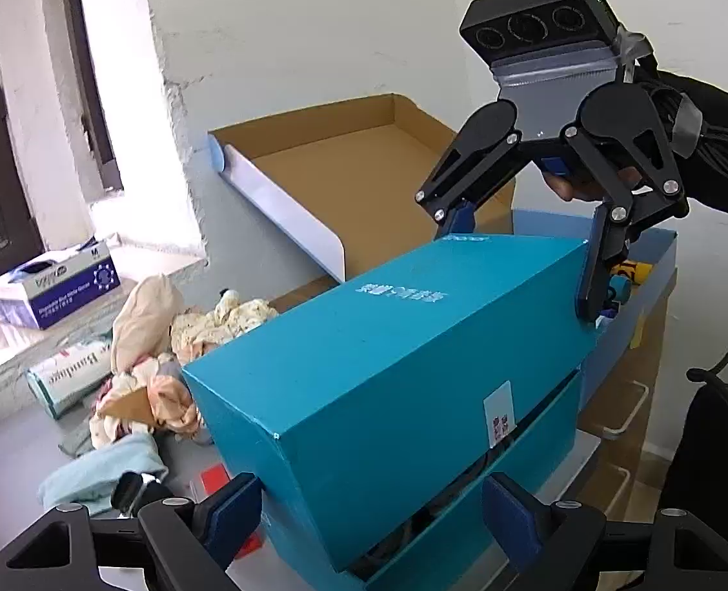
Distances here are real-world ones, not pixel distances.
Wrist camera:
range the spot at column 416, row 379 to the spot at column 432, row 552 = 3 inches
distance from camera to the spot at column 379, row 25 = 27 inches
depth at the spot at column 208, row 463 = 12 inches
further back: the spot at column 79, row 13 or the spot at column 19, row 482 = The spot at column 79, row 13
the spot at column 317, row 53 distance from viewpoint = 25 inches
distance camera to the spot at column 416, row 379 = 6 inches
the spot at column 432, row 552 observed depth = 7 inches
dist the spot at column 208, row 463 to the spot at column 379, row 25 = 27 inches
